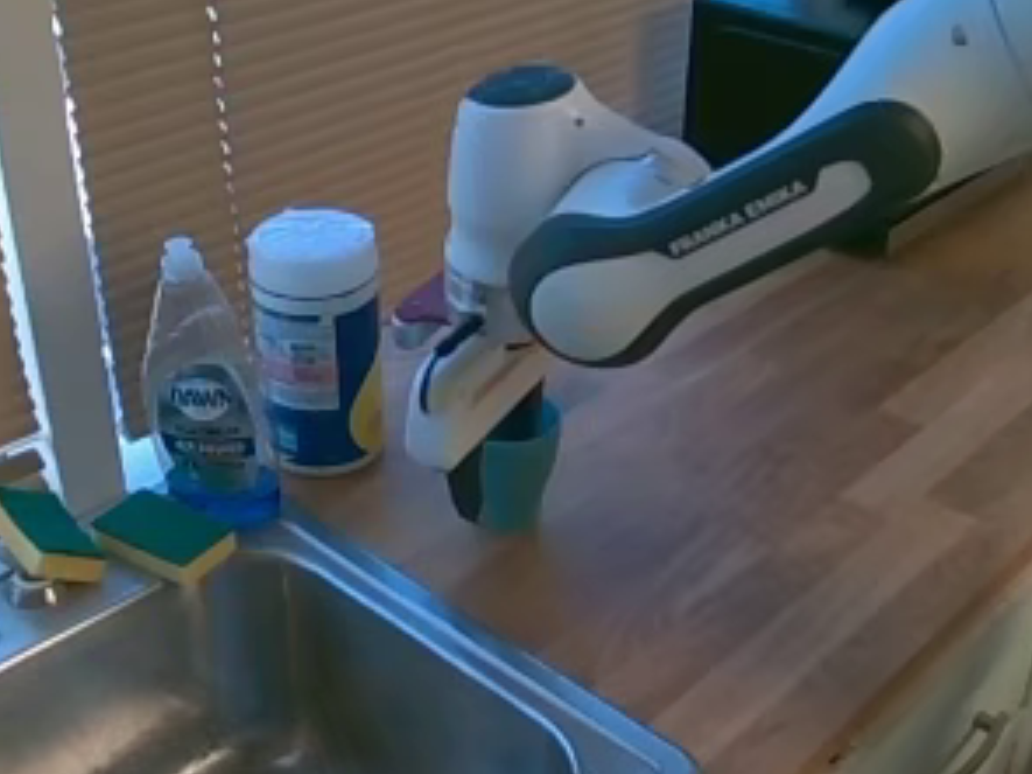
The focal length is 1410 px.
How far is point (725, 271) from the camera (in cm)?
78.4
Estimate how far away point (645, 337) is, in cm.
81.9
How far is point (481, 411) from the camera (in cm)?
98.6
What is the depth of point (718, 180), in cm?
77.0
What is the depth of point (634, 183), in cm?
85.4
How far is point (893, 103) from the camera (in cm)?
72.7
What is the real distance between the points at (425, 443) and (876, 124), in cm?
37.9
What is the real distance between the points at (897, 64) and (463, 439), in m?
0.388
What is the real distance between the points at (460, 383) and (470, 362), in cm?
1.8
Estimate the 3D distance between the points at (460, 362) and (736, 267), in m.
0.231
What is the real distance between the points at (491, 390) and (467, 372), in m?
0.049
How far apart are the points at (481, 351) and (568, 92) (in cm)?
18.7
